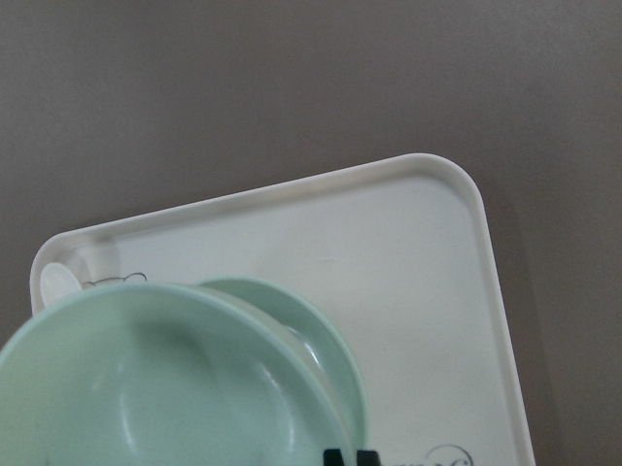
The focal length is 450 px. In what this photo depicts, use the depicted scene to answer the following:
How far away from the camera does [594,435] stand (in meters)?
0.224

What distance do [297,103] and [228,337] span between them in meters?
0.153

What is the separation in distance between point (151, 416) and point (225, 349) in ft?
0.150

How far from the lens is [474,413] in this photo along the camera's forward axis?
24.0cm

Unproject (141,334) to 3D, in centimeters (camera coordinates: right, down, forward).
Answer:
(-7.5, 4.6, 19.9)

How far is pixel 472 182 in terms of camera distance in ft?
0.796

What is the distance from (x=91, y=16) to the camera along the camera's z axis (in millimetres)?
332

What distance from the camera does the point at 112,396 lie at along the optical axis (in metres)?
0.202

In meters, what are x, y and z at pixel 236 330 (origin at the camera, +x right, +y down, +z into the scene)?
(-0.033, 0.044, 0.199)

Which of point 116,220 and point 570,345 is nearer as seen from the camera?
point 570,345

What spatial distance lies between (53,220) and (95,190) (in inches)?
1.70

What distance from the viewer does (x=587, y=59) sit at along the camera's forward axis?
233 millimetres

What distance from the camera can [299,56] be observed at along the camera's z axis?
281 millimetres

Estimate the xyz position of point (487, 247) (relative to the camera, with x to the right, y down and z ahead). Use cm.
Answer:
(9.5, 0.8, 24.1)

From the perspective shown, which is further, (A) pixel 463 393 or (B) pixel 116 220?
(B) pixel 116 220

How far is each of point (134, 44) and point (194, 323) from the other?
0.738ft

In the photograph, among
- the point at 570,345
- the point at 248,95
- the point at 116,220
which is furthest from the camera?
the point at 116,220

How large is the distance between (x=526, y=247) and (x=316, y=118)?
140 mm

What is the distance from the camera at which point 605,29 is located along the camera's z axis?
0.231 m

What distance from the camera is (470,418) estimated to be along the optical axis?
0.240 m

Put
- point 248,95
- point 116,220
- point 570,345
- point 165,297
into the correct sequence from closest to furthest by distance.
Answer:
point 165,297
point 570,345
point 248,95
point 116,220

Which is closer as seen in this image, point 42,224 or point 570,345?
point 570,345
